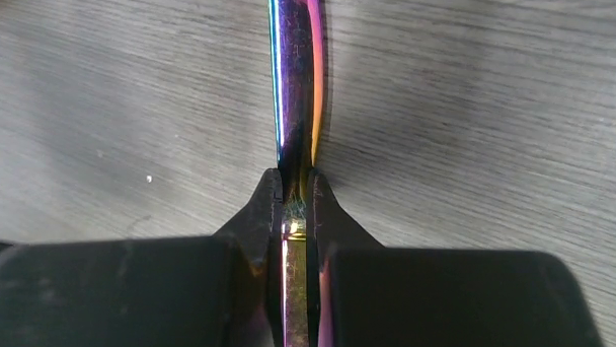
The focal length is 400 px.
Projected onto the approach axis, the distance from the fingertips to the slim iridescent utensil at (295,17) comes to 2 centimetres.
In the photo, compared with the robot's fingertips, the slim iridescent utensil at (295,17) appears higher.
